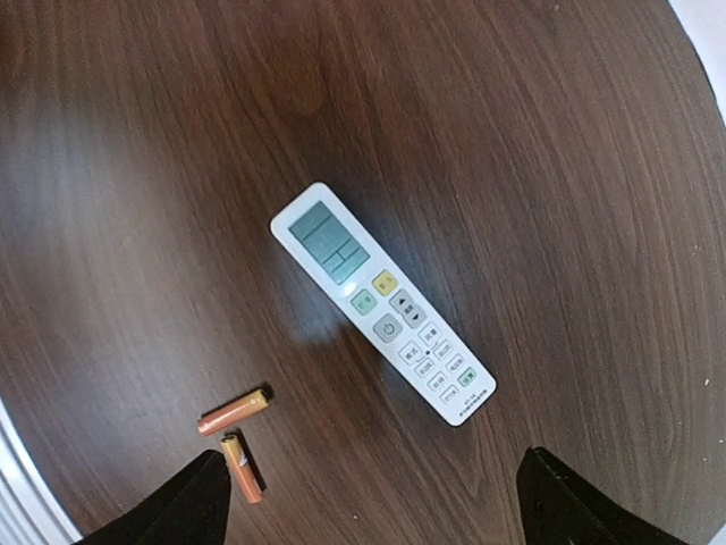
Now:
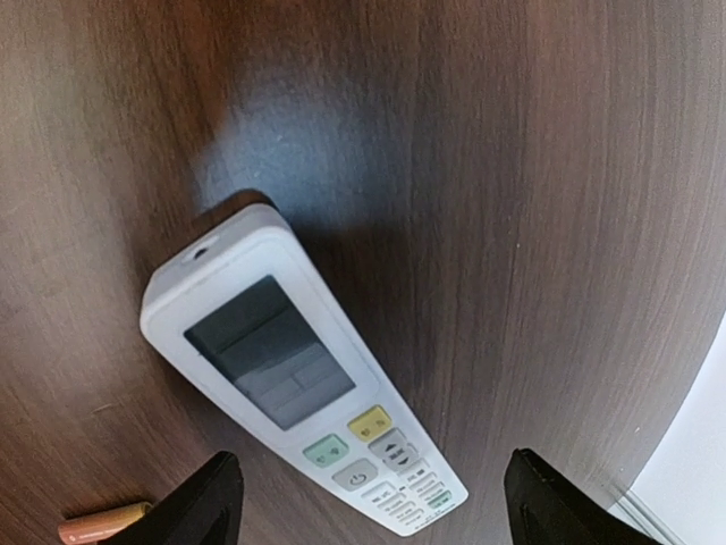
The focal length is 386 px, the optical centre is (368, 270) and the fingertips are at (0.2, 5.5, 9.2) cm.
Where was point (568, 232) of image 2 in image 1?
[493, 184]
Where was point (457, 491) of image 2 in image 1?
[480, 370]
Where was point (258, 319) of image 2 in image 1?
[319, 222]
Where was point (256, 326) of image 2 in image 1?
[319, 226]
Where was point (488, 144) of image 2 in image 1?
[416, 149]
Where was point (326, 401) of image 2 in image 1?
[357, 266]
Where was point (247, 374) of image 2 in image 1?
[317, 250]
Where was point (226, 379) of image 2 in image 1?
[307, 253]
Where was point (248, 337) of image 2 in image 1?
[316, 231]
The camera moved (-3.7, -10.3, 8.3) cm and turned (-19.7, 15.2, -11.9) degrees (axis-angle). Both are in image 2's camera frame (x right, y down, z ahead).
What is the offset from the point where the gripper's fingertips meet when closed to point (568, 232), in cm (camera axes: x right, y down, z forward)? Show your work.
In image 1: (493, 184)
Lens distortion: large, but it has little effect on this depth
Corrected for the turn = (493, 184) rotated by (19.7, -15.2, 11.9) degrees = (426, 58)
Disparity in y = 58 - 232 = -174 px
Pixels from centre = 58 - 270 = -212 px
Depth = (focal length · move down - pixels from centre · move ahead) / disparity = (386 · (-10.3) - (-212) · 8.3) / (-174) = (-3975.8 - (-1759.6)) / (-174) = -2216.2 / (-174) = 12.7 cm
Right of the camera ≈ 7.3 cm
Down from the camera ≈ -1.4 cm
From the fingertips = (right, down, depth) - fingertips = (7.3, -1.4, 12.7) - (0.2, 5.5, 9.2) = (7.1, -6.9, 3.5) cm
Would closing now pinch that exact spot? no
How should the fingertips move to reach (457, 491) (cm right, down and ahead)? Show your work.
In image 1: (480, 370)
Lens distortion: too large to triangulate
Depth ≈ 13.8 cm
Right of the camera ≈ 3.7 cm
Down from the camera ≈ 9.1 cm
From the fingertips = (right, down, depth) - fingertips = (3.7, 9.1, 13.8) - (0.2, 5.5, 9.2) = (3.5, 3.6, 4.6) cm
Would closing now pinch that exact spot? no
